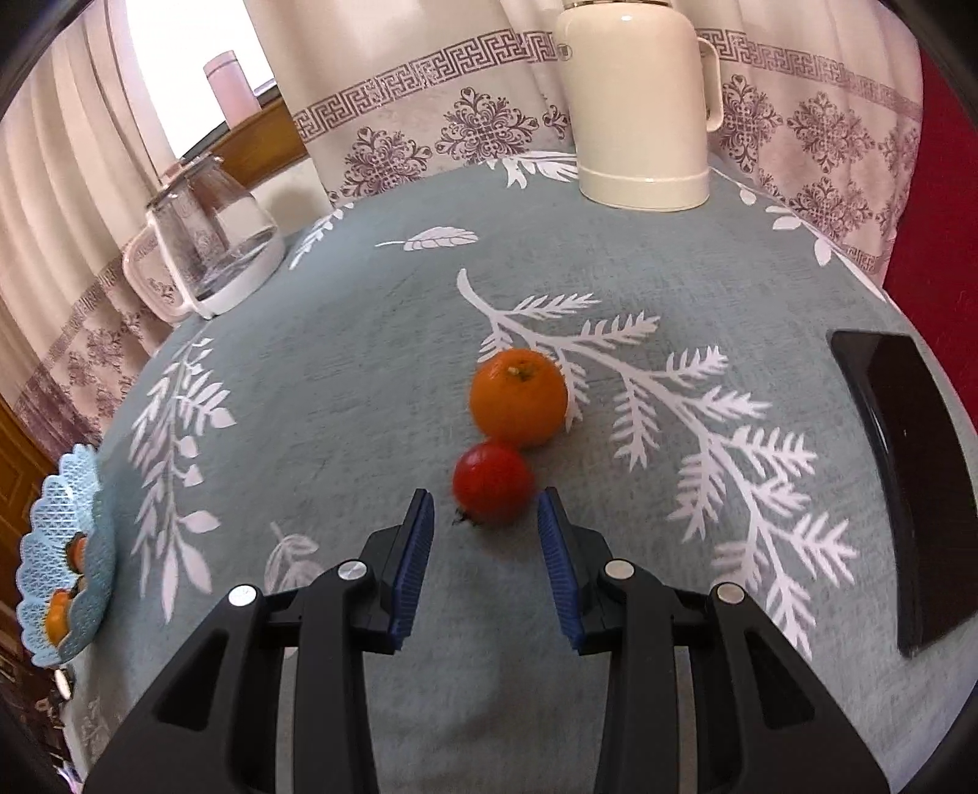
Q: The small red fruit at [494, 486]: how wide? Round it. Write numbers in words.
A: Three centimetres.
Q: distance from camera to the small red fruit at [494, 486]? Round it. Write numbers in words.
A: Twelve centimetres.
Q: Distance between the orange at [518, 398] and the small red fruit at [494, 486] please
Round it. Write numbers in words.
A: Three centimetres.
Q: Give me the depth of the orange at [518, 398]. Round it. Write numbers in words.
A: Fourteen centimetres.
